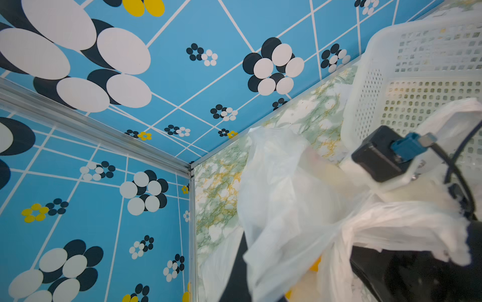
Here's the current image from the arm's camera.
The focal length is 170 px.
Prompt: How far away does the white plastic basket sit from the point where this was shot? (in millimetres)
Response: 368 millimetres

